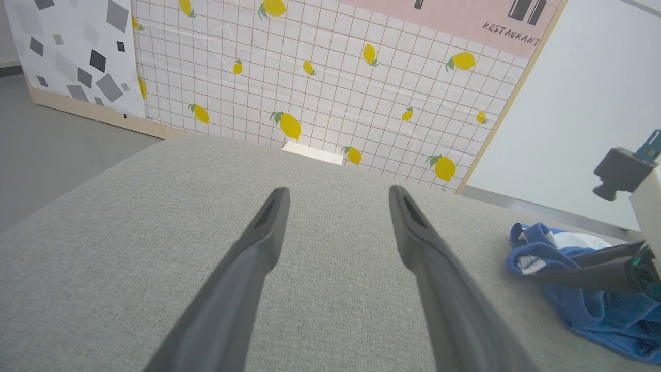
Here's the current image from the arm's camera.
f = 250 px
Operator: How far apart are the surface at [282, 127] and the point seen at [594, 309] in real space, point to point? I need it in inches. Roughly is fine. Tell me briefly.
Robot: Just about 35 inches.
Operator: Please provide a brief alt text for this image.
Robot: Robot gripper facing a lemon-patterned restaurant backdrop
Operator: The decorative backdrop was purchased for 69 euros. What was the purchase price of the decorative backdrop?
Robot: 69 euros
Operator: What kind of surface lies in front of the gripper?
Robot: It is a flat, grey surface with a fabric-like texture.
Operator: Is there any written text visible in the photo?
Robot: Yes, a word is written near the top right of the photo.
Operator: Is the surface at [294, 137] less than 20 inches from the camera?
Robot: no
